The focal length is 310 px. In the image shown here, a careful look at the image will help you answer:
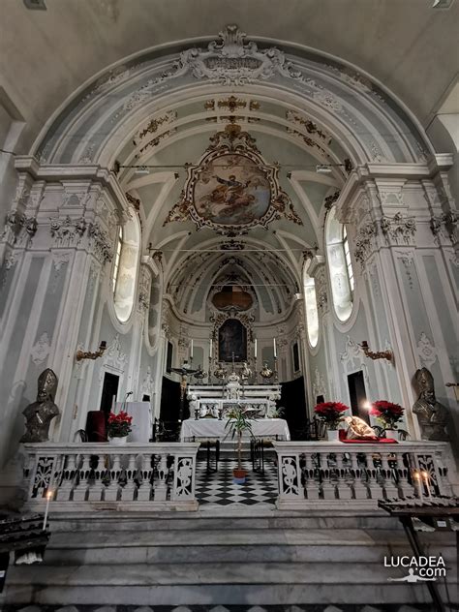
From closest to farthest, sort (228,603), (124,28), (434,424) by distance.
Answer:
(228,603), (434,424), (124,28)

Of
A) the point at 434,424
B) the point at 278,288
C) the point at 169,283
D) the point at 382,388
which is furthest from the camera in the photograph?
the point at 278,288

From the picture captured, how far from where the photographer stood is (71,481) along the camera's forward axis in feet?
13.0

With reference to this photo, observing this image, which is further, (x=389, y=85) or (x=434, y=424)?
(x=389, y=85)

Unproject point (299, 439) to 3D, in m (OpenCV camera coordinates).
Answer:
(2.58, 4.89, 11.28)

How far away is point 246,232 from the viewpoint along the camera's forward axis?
14.9m

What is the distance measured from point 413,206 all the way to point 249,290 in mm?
12839

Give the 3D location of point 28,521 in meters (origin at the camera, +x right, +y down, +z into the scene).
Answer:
(-1.73, 1.86, 2.65)

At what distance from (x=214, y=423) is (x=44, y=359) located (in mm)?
4437

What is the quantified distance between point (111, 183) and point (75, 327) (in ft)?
12.1

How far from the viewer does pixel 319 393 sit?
11.7 m

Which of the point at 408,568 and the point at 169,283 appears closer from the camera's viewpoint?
the point at 408,568

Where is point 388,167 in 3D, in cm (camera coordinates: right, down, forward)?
(371, -324, 715)

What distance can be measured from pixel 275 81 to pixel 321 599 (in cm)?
1064

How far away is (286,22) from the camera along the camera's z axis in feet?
27.0

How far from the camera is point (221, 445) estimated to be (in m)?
9.34

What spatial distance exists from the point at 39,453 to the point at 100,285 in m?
3.99

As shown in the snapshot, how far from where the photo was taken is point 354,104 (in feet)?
27.3

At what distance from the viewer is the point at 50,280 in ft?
20.9

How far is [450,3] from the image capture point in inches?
219

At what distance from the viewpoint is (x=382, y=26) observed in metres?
7.30

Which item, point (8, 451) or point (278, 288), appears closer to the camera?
point (8, 451)

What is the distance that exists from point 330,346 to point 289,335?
7.27 metres
